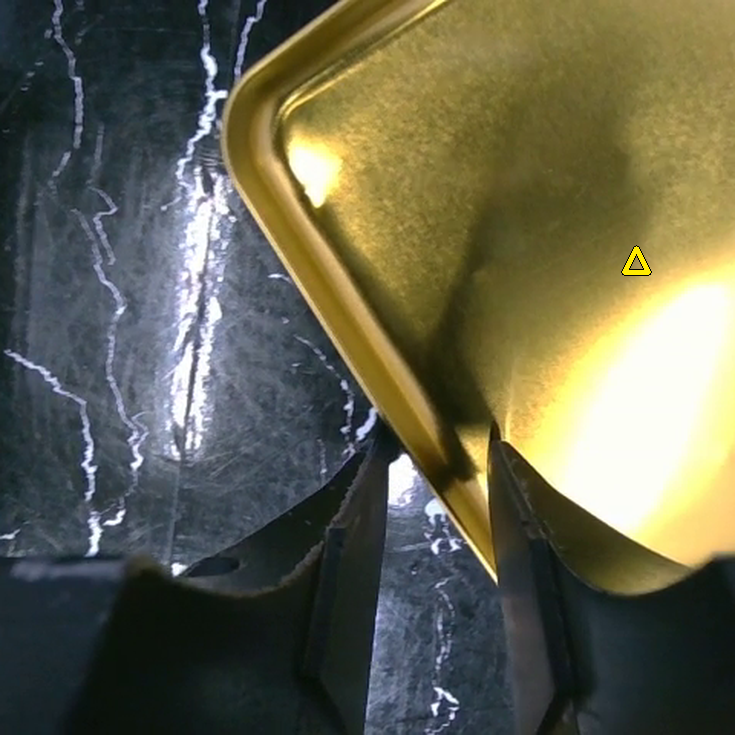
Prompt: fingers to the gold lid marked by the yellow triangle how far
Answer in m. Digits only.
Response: 0.065

